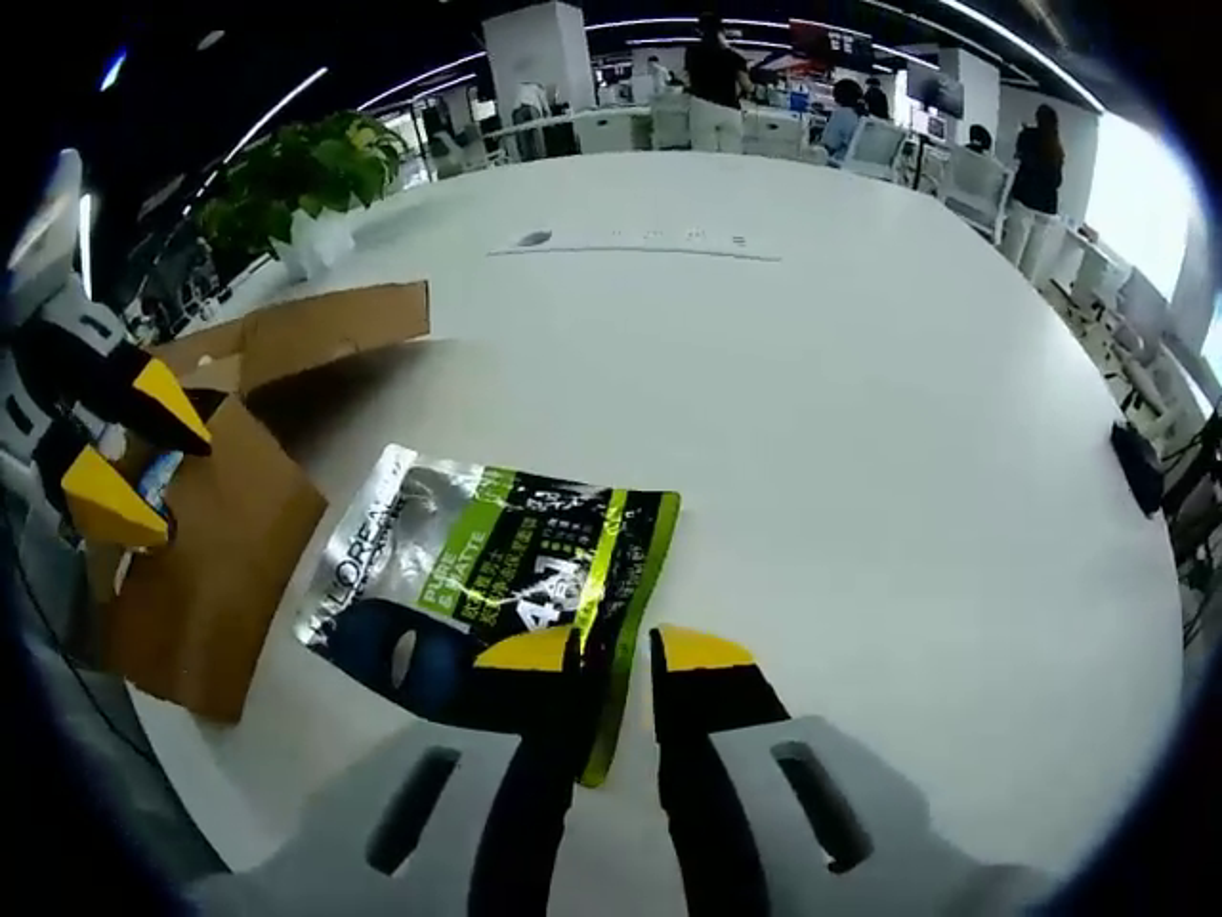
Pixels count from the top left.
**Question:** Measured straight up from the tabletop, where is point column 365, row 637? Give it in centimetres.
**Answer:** 0.0

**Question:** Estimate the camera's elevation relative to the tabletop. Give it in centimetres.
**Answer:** 14.8

